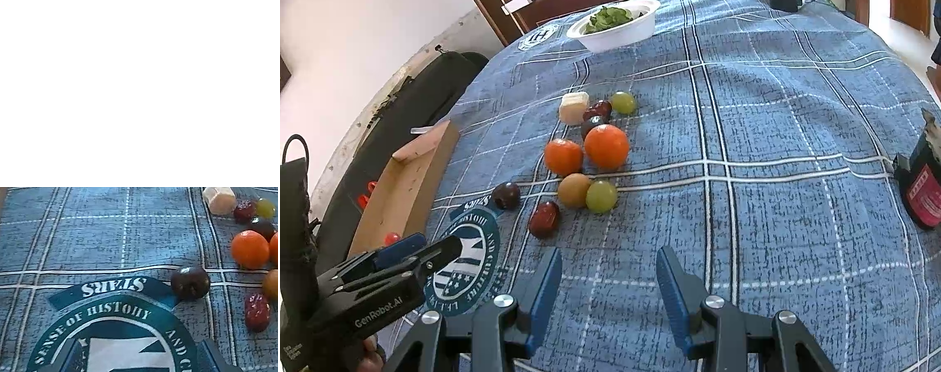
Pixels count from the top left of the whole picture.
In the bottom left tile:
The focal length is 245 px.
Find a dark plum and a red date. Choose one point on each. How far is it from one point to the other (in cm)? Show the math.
Dark plum: at (189, 282), depth ≈ 17.0 cm
Red date: at (257, 312), depth ≈ 15.9 cm
Difference in the image plane ≈ 5.2 cm
Depth difference = 17.0 - 15.9 = 1.1 cm
Total distance = √(difference in the image plane² + depth difference²) = √(5.2² + 1.1²) = 5.3 cm
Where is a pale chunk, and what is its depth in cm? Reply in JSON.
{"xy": [219, 197], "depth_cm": 22.4}
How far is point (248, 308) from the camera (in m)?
0.164
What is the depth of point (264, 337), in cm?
16.2
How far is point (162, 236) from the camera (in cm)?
22.1
